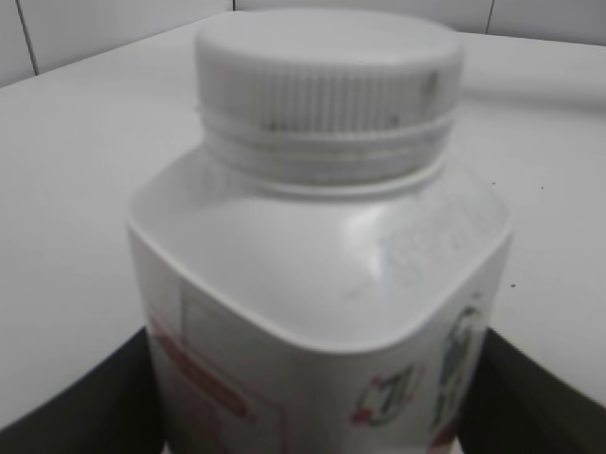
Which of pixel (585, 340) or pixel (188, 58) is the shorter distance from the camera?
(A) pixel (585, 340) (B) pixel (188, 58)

(A)

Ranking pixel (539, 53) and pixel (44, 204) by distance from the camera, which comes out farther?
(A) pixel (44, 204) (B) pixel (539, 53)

(B)

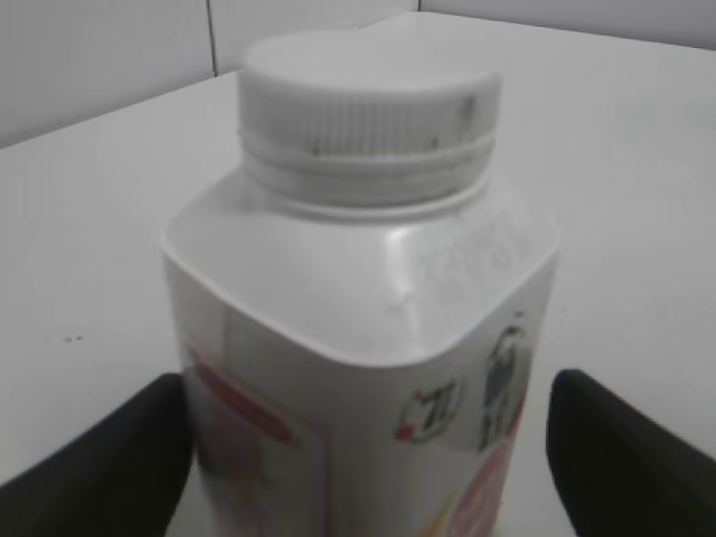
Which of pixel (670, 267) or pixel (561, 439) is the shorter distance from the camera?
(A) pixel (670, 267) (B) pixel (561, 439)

(B)

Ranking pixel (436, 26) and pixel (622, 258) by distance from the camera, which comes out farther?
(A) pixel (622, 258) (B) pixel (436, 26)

(B)

